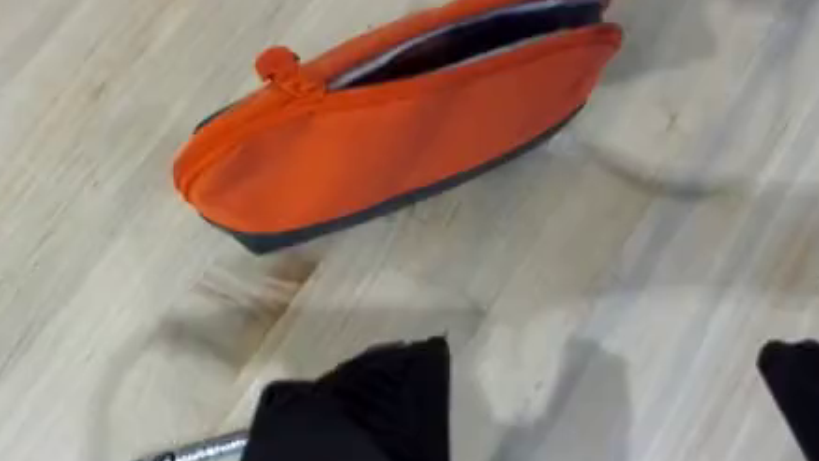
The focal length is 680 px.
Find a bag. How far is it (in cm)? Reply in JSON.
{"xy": [375, 122], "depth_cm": 28.7}
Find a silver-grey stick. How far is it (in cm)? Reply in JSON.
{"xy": [226, 445], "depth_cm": 34.9}
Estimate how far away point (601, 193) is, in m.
0.40
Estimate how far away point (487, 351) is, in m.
0.38
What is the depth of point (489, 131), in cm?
33.2
